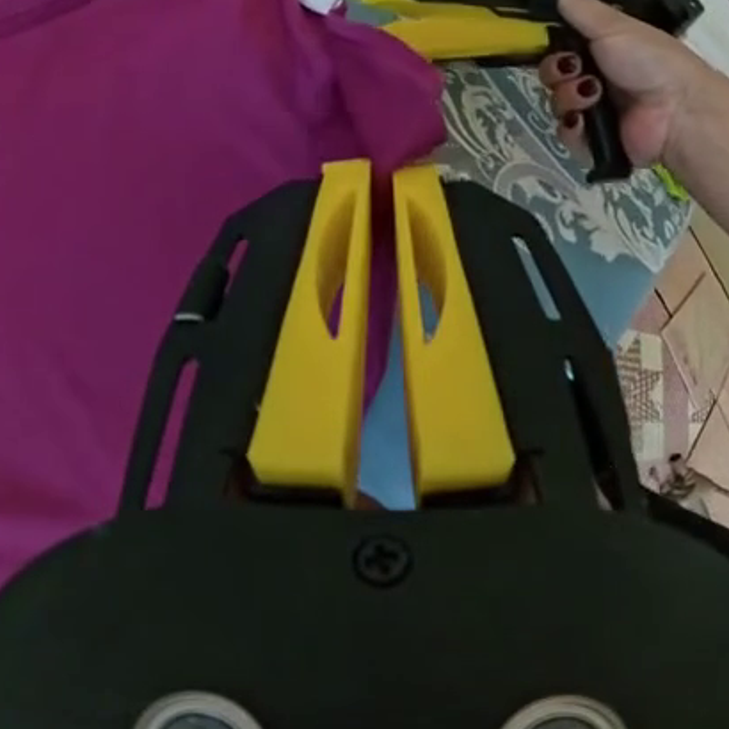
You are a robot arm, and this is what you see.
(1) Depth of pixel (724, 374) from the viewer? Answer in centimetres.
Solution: It's about 156.1 centimetres away.
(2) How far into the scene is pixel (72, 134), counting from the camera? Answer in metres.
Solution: Roughly 0.241 metres.
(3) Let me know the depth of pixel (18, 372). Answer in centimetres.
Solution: 22.8 centimetres from the camera.
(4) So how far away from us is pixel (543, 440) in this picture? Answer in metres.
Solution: It's roughly 0.072 metres from the lens.
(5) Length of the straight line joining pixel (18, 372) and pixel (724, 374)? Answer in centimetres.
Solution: Approximately 197.5 centimetres.
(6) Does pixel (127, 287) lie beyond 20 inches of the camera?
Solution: No
